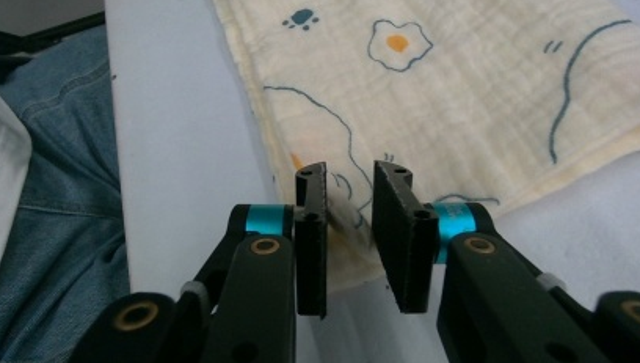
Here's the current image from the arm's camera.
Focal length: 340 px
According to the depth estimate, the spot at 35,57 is 32.2 cm from the camera.
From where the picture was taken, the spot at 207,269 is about 6.8 cm away.
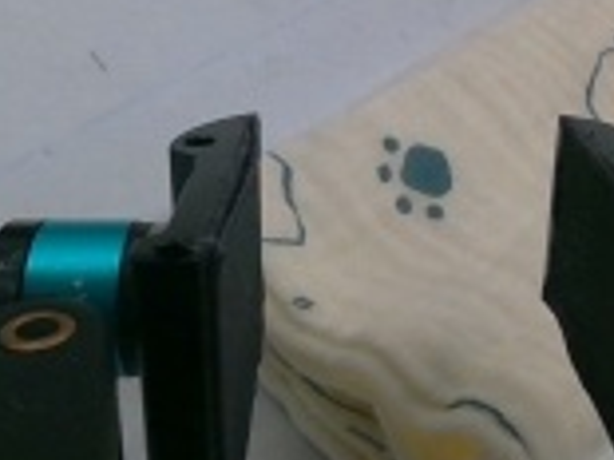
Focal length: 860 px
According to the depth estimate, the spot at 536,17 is 18.0 cm from the camera.
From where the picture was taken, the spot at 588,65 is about 17.5 cm away.
